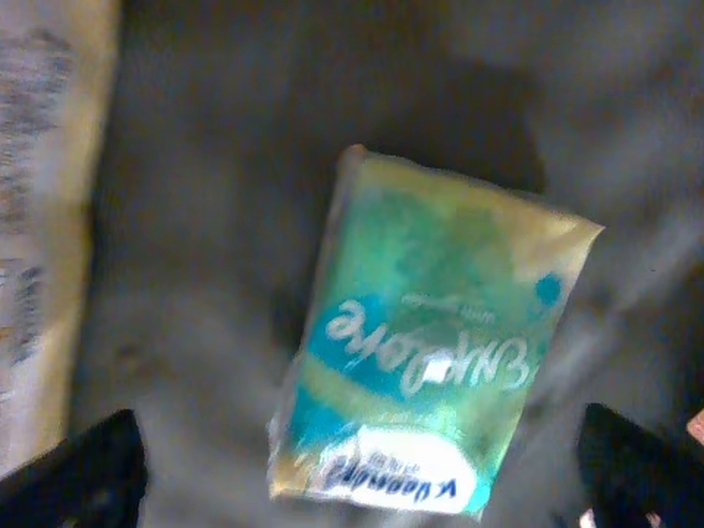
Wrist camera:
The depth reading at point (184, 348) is 0.122 m.
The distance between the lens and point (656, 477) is 0.069 m.
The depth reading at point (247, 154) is 0.107 m.
